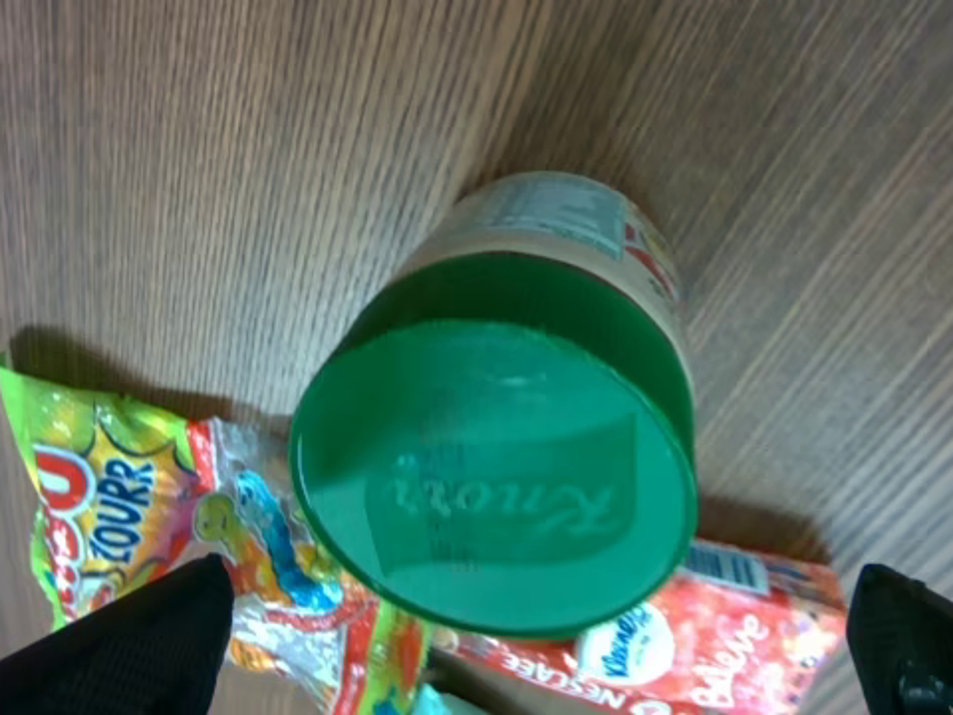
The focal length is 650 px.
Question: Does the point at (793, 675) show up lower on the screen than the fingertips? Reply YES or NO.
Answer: YES

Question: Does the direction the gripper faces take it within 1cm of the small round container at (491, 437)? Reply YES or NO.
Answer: NO

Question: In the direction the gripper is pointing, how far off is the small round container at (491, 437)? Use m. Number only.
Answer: 0.009

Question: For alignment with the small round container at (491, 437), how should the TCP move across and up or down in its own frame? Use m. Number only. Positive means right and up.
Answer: (-0.007, 0.021)

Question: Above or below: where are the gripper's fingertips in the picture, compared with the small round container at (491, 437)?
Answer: below

